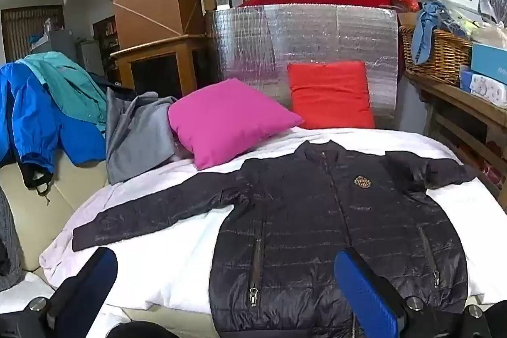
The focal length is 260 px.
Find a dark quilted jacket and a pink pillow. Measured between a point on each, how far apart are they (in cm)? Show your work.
Dark quilted jacket: at (306, 204), depth ~ 53.9 cm
Pink pillow: at (225, 118), depth ~ 81.2 cm
Difference in the image plane ~ 30.5 cm
Depth difference = 81.2 - 53.9 = 27.3 cm
Distance = sqrt(difference in the image plane**2 + depth difference**2) = sqrt(30.5**2 + 27.3**2) = 40.9 cm
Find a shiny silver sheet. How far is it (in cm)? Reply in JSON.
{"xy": [255, 41], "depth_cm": 116.4}
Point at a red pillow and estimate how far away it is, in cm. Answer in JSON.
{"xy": [329, 93], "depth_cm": 106.2}
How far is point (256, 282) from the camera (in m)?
0.391
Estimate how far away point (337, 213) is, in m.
0.490
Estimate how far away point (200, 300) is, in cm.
39.6
